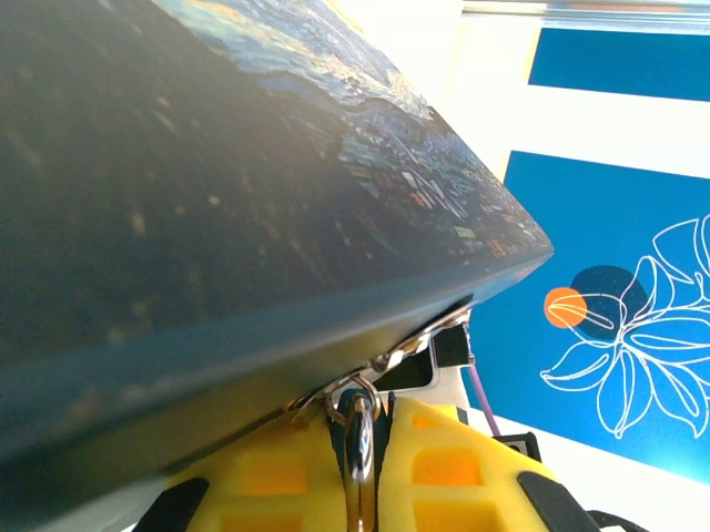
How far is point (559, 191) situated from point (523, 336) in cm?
23.4

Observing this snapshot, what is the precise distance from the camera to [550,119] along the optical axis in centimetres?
69.1

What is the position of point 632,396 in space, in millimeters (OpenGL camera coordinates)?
(398, -188, -620)

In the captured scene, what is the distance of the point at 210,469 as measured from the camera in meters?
0.07

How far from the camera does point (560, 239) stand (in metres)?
0.67

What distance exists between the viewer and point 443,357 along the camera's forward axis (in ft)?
0.71

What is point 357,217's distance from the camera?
69mm

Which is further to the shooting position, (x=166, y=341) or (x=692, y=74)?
(x=692, y=74)

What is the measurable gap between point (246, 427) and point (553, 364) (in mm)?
682

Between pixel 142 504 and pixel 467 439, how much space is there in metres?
0.05

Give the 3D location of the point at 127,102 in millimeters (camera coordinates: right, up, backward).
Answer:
(-27, 19, -51)

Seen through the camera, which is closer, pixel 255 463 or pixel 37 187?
pixel 37 187

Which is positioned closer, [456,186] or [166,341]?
[166,341]

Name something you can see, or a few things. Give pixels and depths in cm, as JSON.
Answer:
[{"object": "padlock", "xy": [361, 438], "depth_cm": 7.0}, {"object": "blue painted tin", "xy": [222, 166], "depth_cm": 5.5}]

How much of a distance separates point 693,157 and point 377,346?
75.7 centimetres

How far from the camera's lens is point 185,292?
1.63 inches

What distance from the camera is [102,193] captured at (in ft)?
0.14

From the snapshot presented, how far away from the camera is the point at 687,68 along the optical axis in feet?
2.09
